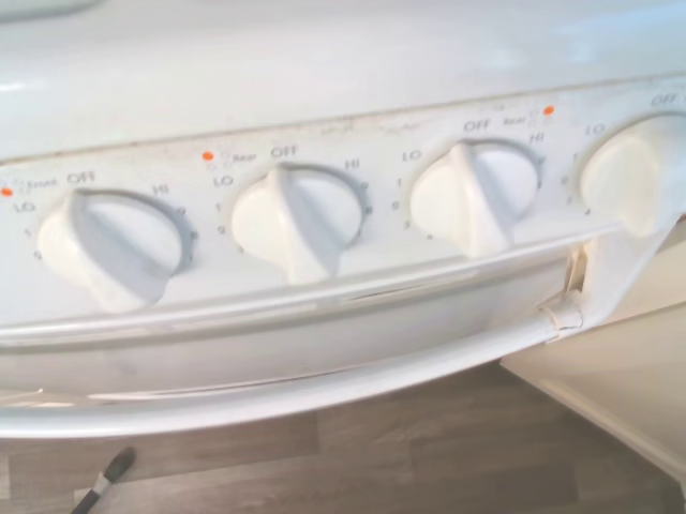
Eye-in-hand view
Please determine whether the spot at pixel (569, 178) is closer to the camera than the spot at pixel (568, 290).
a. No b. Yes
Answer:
b.
